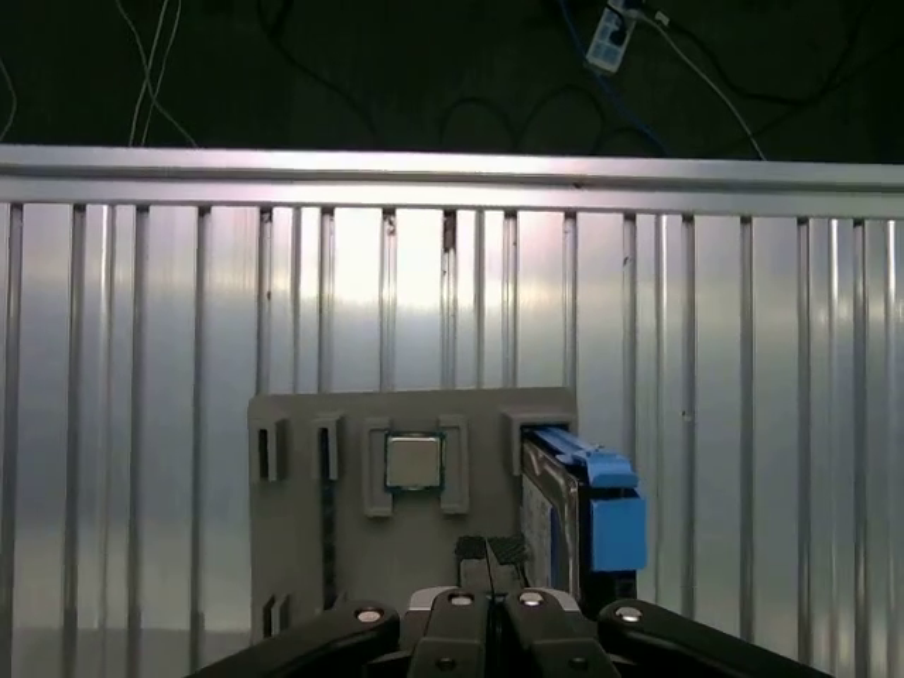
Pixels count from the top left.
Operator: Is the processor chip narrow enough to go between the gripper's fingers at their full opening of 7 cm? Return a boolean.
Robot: true
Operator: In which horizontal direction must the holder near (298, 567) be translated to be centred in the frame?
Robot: right
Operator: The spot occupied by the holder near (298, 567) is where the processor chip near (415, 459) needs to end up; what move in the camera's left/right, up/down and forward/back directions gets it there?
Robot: 7.4 cm to the left, then 7.0 cm down, then 0.8 cm forward
